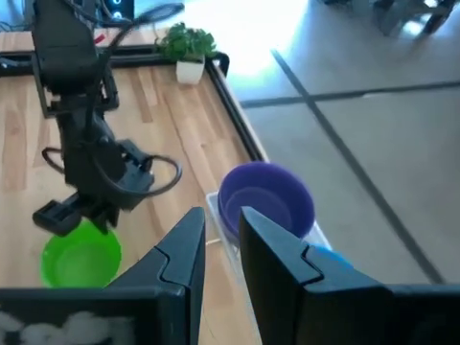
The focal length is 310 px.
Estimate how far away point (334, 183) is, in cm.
178.8
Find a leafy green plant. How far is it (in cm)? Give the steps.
Location: (186, 44)
Opposite edges: (186, 28), (186, 60)
Span in pixels = 60 - 28 = 32 px
True span: about 7.2 cm
Depth = focal length * true span / span in pixels = 310 * 7.2 / 32 = 69.8 cm
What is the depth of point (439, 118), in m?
2.314
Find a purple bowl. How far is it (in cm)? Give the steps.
Location: (261, 186)
Opposite edges: (217, 202), (310, 198)
Span in pixels = sqrt((310 - 217)^2 + (202 - 198)^2) = 93 px
True span: about 12.0 cm
Depth = focal length * true span / span in pixels = 310 * 12.0 / 93 = 40.0 cm
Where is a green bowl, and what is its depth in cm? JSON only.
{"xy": [81, 255], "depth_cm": 50.8}
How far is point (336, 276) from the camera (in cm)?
6.2
